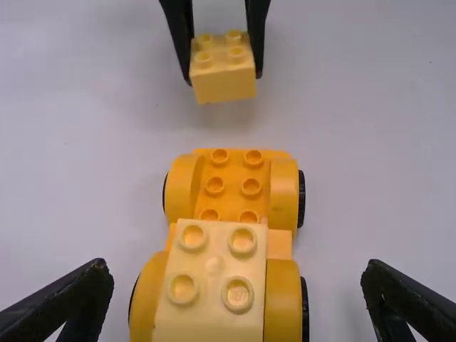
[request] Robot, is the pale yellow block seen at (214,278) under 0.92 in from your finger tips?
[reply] yes
